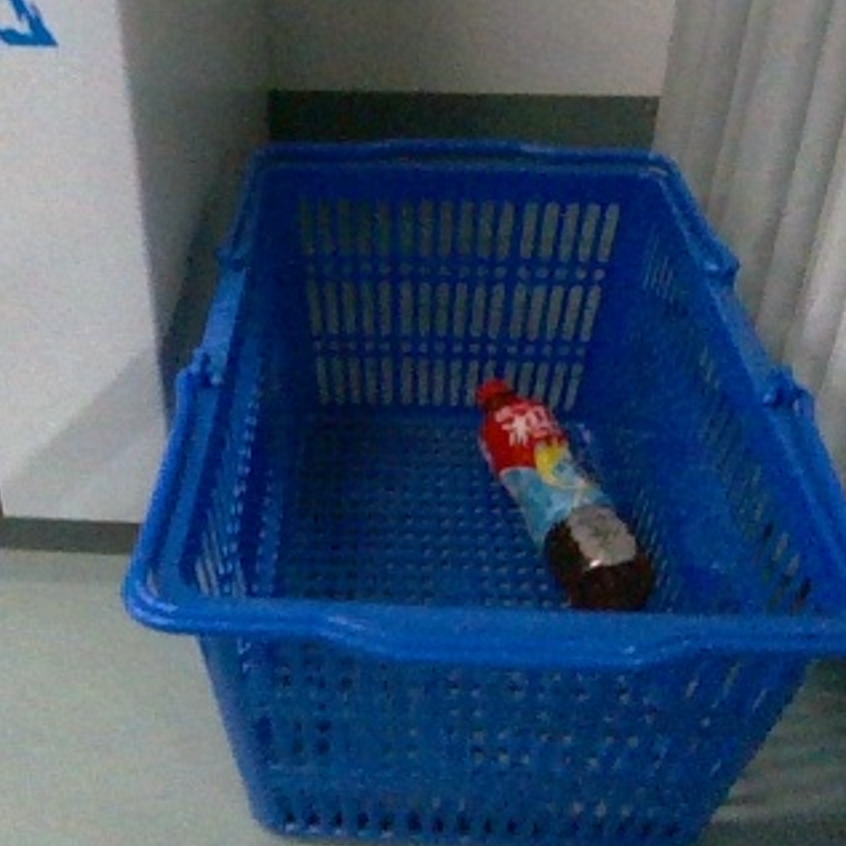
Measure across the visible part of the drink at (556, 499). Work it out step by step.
Physical size ≈ 5.4 cm
Endpoints: (525, 520), (588, 479)
Size in pixels = sqrt((588 - 525)^2 + (520 - 479)^2) = 75 px
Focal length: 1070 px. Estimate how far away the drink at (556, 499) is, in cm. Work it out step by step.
Distance from the camera = focal length * physical size / size in pixels = 1070 * 5.4 / 75 = 77.0 cm
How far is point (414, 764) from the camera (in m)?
0.569
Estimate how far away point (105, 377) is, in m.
0.663
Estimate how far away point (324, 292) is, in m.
0.879
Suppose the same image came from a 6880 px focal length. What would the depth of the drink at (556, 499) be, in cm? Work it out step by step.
Distance from the camera = focal length * physical size / size in pixels = 6880 * 5.4 / 75 = 495.4 cm
